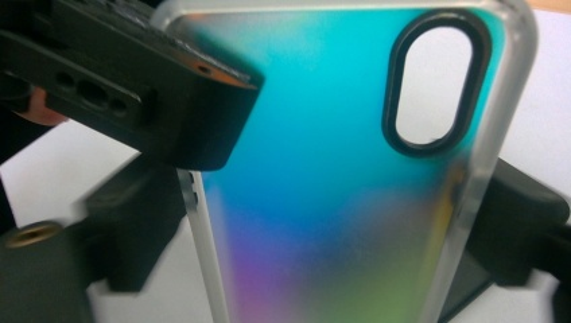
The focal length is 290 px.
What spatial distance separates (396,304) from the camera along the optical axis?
0.101 metres

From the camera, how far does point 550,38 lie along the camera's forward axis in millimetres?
262

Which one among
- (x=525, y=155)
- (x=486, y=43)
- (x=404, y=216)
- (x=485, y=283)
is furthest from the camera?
(x=525, y=155)

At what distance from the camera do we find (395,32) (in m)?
0.063

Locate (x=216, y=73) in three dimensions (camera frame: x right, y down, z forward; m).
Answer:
(-0.014, -0.018, 0.058)

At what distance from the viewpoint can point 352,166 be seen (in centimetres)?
7.7

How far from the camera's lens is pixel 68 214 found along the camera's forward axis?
10.69 inches

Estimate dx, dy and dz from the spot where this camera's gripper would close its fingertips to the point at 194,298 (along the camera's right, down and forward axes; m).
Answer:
(-0.070, 0.086, 0.085)

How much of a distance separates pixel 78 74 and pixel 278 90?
0.039 m

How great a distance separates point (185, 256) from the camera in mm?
218

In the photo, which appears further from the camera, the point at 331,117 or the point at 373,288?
the point at 373,288

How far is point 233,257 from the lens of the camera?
0.093 meters

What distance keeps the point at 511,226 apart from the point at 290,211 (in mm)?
56

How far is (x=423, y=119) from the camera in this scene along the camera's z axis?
242 mm

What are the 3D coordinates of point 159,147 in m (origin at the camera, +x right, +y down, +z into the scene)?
(-0.026, -0.003, 0.062)

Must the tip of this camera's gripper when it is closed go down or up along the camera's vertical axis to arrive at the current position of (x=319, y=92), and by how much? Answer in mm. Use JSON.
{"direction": "up", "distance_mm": 23}

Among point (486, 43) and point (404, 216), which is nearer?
point (486, 43)

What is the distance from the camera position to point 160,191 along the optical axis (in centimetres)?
7.5

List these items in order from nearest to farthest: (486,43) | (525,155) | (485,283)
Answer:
(486,43), (485,283), (525,155)

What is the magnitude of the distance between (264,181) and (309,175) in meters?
0.012

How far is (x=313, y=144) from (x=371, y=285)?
0.182ft

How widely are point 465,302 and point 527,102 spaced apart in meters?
0.167

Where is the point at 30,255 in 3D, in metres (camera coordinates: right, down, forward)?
(-0.048, 0.018, 0.055)

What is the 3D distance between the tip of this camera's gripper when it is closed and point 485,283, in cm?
13.1

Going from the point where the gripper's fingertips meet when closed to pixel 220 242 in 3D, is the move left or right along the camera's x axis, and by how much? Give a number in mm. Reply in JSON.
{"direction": "left", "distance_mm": 29}

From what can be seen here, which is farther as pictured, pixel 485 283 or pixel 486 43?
pixel 485 283
